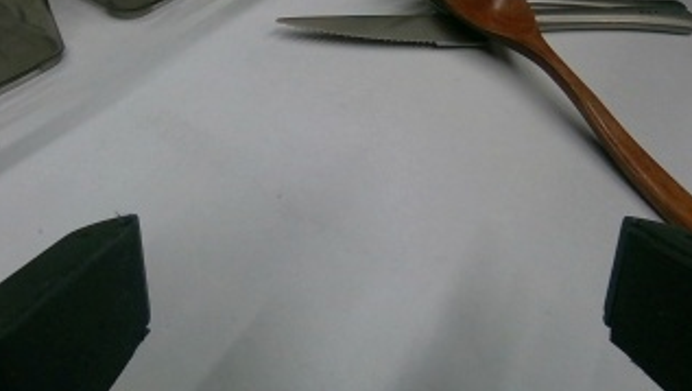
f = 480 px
please estimate depth for point column 433, row 178
Give it in cm. Roughly is fine.
Answer:
17
Estimate how far from the lens point column 590, row 169 is. Give it in cm. Roughly is fine.
Answer:
18
Distance of point column 431, row 33 from the lens (cm)? Roughly is fine.
Answer:
22
Point column 404, row 55 or point column 437, row 245: which one is nearer the camera?
Answer:
point column 437, row 245
please estimate depth for point column 326, row 368
Give it in cm. Roughly is fine.
Answer:
12
Where along the depth axis is point column 319, row 110, counting from the camera (cm)? Roughly is fine.
Answer:
18
